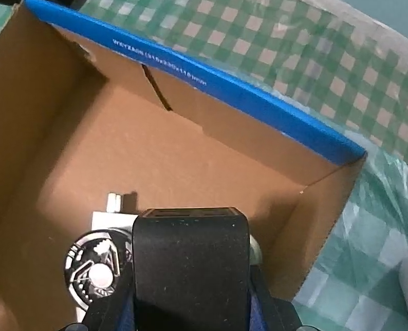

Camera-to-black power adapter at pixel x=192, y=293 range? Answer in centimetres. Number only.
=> 9.9
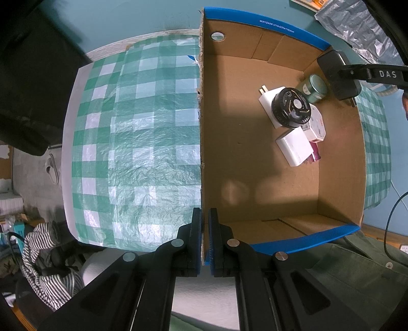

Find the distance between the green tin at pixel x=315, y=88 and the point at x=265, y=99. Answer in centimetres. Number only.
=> 9.2
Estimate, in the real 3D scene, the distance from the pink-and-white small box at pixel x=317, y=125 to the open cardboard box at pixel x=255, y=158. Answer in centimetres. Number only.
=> 13.1
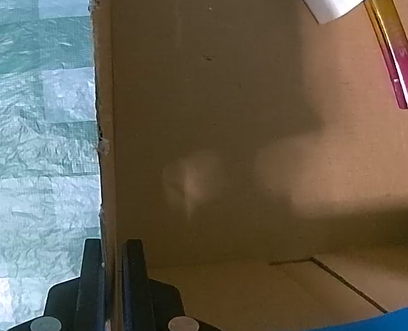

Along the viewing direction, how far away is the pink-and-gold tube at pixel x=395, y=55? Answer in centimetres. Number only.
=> 23.9
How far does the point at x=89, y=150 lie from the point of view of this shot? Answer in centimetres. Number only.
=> 21.0
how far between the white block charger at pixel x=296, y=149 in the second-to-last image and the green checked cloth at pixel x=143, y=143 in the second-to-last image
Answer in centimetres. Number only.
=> 23.8
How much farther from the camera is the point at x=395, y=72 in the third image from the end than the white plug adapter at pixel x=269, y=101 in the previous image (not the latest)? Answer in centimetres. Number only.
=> 37.7
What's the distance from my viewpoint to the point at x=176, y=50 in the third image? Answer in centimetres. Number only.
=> 21.2
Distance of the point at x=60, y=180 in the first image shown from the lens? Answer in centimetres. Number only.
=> 25.6
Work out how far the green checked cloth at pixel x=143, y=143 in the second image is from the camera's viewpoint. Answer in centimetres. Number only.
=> 23.1
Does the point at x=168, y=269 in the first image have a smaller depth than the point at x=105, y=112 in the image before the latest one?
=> Yes
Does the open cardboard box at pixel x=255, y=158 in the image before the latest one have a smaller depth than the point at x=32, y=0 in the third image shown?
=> No
